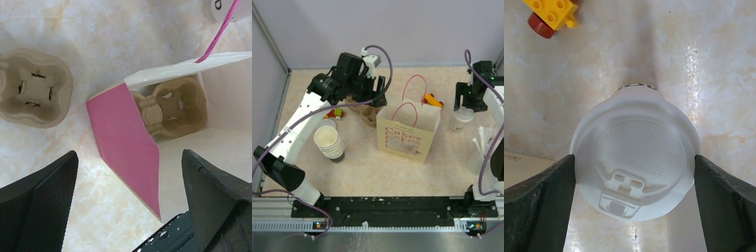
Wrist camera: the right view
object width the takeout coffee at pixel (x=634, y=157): 0.081 m
